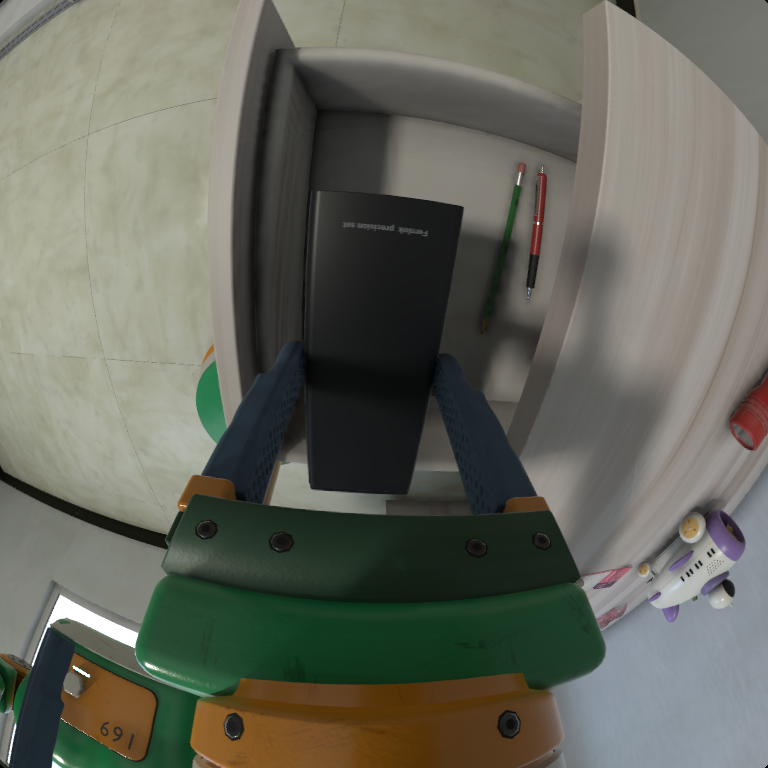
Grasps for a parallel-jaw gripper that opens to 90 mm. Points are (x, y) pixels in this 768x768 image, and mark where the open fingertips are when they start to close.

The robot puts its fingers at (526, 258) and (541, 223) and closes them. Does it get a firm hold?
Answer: No

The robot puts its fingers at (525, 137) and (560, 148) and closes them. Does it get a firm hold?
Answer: No

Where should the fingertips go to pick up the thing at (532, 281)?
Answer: [[521, 230], [547, 234]]

